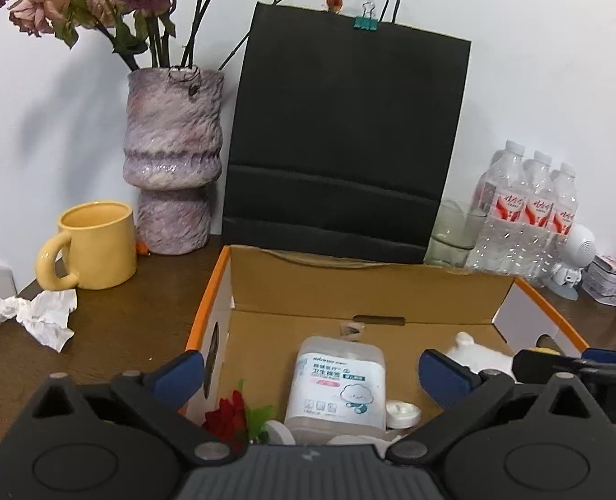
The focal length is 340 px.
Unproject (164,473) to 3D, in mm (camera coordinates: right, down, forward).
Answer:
(-26, 40, 47)

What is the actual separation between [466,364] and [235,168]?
12.31 inches

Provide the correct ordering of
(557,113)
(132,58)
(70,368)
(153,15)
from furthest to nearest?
(557,113) → (132,58) → (153,15) → (70,368)

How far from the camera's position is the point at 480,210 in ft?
1.581

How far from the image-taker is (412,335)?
338 mm

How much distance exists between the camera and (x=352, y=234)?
408mm

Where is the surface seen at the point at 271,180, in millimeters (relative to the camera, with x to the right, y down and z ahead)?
(-42, -81, 385)

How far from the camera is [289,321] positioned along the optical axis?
0.333m

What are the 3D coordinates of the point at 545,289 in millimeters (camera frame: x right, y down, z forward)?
(439, 67, 507)

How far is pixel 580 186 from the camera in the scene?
48.0 cm

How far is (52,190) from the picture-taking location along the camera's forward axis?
497 millimetres

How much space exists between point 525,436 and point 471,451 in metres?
0.014

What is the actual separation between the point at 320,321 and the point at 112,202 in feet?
0.970

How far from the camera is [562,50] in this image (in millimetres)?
380

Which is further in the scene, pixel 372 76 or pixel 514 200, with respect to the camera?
pixel 514 200

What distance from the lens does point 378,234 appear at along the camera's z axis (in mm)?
406

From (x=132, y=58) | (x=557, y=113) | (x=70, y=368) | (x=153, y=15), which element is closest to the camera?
(x=70, y=368)

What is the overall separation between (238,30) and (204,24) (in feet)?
0.184

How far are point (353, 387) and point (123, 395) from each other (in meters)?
0.161

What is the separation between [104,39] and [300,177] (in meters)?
0.422

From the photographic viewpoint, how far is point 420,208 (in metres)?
0.387

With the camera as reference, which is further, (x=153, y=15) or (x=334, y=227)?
(x=334, y=227)

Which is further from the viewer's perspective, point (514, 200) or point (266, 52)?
point (514, 200)
